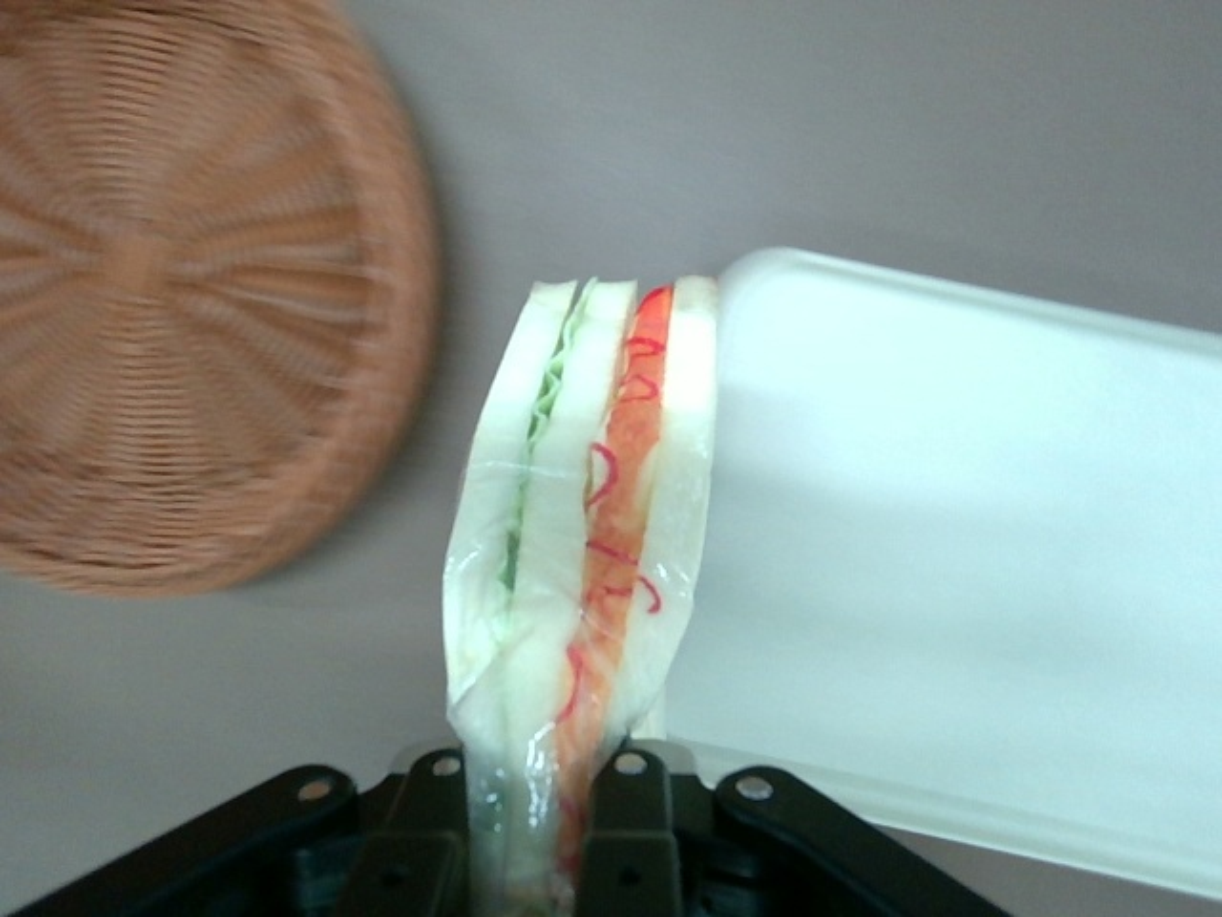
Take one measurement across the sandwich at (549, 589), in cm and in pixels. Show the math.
True size ≈ 4.4 cm
Edge pixels: (443, 572), (689, 613)
Size in pixels = sqrt((689 - 443)^2 + (613 - 572)^2) = 249 px
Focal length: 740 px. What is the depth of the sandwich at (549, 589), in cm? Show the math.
Depth = focal length * true size / size in pixels = 740 * 4.4 / 249 = 13.1 cm
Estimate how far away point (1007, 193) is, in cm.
32.2
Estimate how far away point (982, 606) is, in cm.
35.5
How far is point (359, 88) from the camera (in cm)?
27.8
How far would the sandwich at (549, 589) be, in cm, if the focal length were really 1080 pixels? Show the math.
Depth = focal length * true size / size in pixels = 1080 * 4.4 / 249 = 19.1 cm
